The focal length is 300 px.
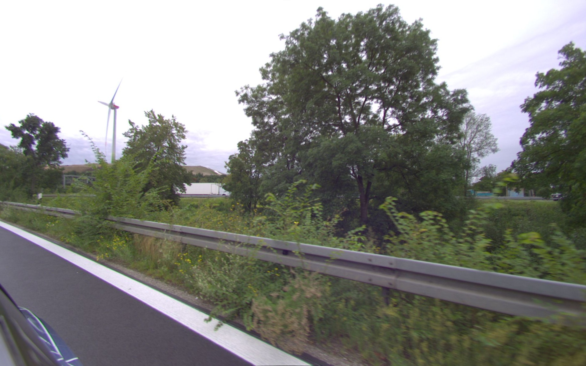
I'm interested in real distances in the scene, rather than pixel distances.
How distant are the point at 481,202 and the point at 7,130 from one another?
4919 centimetres

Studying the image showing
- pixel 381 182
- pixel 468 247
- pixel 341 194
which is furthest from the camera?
pixel 468 247

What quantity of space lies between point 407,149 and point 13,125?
145 ft

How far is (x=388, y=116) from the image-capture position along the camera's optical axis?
17.8m

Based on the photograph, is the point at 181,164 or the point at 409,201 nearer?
the point at 409,201

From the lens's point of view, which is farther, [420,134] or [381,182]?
[381,182]

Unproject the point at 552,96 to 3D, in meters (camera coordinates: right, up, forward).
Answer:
(14.40, 4.52, 16.61)

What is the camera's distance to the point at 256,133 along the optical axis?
24683 millimetres

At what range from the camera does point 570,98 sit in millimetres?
16282

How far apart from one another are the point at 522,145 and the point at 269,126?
640 inches

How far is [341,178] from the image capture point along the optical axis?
13.9 meters

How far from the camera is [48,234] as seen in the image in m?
9.58

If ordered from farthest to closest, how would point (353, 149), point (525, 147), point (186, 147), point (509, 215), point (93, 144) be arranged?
1. point (186, 147)
2. point (509, 215)
3. point (525, 147)
4. point (353, 149)
5. point (93, 144)

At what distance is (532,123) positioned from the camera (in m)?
15.3

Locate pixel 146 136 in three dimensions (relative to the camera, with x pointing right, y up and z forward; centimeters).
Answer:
(-1529, 472, 3273)

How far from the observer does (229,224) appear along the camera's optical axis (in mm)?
53031

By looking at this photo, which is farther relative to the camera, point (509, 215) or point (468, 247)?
point (468, 247)

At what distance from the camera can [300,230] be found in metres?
16.9

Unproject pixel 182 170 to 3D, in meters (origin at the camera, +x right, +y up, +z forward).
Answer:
(-11.85, 1.27, 34.22)

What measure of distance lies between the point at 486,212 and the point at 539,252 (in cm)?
2487

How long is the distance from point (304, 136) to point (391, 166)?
522 cm

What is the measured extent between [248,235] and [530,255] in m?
36.2

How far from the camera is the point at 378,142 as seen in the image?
12.8 m
